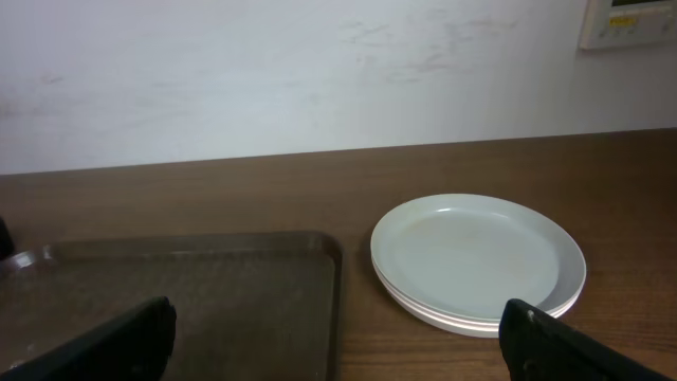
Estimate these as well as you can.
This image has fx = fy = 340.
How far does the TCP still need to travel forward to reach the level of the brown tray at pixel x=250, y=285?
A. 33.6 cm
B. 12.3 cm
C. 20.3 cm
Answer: C
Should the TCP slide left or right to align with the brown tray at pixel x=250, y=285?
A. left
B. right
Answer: A
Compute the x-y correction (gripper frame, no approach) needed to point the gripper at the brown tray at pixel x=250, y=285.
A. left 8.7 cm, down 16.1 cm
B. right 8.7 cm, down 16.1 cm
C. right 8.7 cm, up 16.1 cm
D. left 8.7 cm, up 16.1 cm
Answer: A
